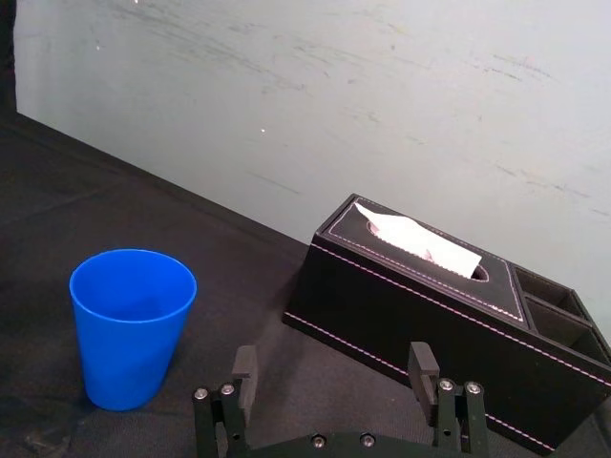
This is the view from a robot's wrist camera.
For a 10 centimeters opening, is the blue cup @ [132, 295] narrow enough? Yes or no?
Yes
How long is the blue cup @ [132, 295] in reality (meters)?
That's around 0.093 meters.
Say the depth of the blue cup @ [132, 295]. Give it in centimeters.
Looks like 24.1 centimeters.
